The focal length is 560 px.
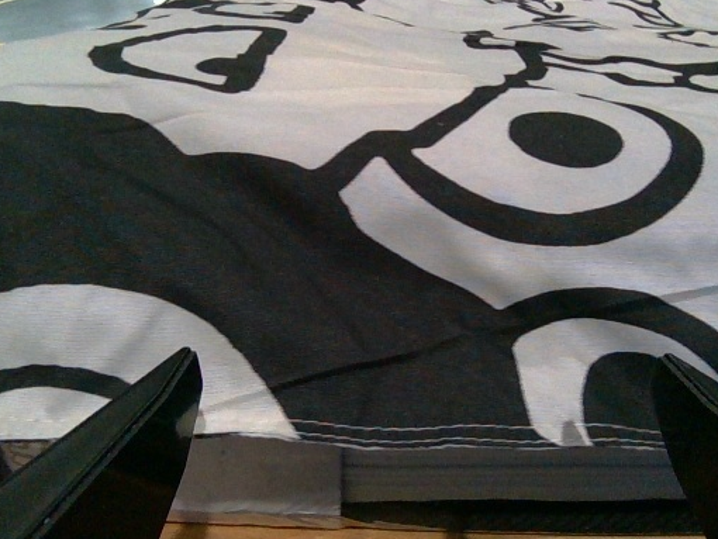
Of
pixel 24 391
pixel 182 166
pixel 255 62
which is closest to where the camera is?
pixel 24 391

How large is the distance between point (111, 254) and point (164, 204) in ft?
0.070

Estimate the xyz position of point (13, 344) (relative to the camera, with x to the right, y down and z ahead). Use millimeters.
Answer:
(-86, 19, 141)

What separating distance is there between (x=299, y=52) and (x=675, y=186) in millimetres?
162

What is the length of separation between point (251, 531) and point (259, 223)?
0.374 feet

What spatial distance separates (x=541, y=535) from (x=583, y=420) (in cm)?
8.7

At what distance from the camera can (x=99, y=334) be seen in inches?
5.64

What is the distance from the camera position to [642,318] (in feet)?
0.483

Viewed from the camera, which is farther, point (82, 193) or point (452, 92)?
point (452, 92)

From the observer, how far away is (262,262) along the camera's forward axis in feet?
0.517

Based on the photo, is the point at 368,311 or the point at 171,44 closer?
the point at 368,311

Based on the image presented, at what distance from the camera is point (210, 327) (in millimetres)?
145

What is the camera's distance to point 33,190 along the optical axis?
16.7cm

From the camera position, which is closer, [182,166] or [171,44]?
[182,166]

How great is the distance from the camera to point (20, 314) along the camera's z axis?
144 mm

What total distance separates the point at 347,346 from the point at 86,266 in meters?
0.073

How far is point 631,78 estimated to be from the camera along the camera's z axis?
260mm

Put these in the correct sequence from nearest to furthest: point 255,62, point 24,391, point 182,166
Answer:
point 24,391, point 182,166, point 255,62

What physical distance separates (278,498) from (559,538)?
0.103m

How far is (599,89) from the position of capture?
23.4cm

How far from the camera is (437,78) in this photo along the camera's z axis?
229mm

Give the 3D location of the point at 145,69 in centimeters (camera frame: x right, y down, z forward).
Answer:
(-8.5, -8.0, 22.2)

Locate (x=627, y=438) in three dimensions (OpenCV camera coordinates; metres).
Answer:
(0.067, 0.042, 0.140)
